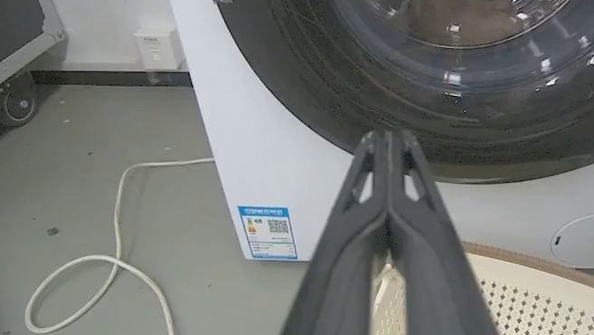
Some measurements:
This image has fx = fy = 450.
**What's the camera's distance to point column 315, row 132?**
52.6 cm.

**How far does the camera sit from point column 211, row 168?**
94.2 cm.

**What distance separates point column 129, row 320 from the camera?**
70.9 cm.

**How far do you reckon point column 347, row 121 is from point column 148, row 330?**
43.3 cm.

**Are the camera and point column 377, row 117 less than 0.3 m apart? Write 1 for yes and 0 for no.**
0

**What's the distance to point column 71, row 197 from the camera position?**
94.4 cm.

